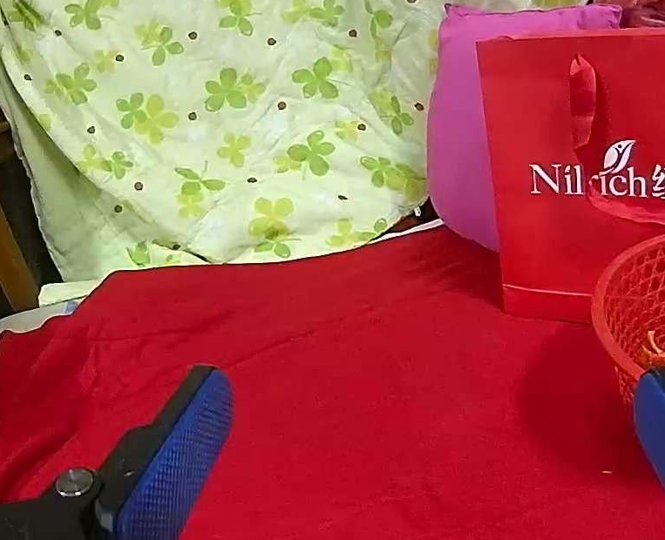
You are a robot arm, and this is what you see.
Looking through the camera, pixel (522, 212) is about fifty-seven centimetres away.
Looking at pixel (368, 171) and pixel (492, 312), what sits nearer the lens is pixel (492, 312).
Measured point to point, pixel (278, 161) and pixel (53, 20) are sixty-four centimetres apart.
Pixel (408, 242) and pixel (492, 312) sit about thirty centimetres from each other.
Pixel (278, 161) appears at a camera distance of one hundred twelve centimetres.
